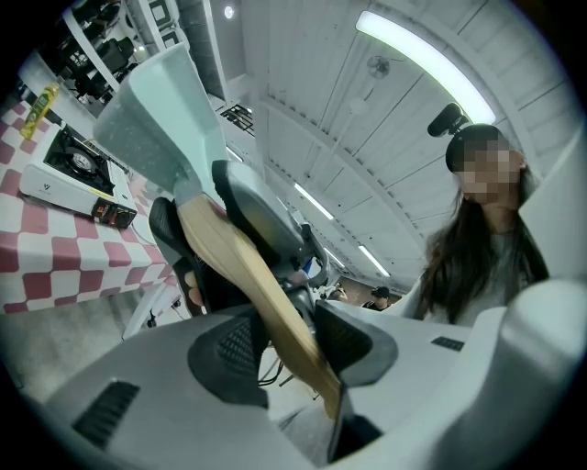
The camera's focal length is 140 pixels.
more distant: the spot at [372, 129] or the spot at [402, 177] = the spot at [402, 177]
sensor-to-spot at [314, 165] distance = 9.1 ft
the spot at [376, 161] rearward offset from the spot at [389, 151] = 0.8 ft
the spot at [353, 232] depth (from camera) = 12.3 ft
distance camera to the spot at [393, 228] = 7.9 ft
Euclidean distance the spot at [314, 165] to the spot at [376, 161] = 4.6 ft
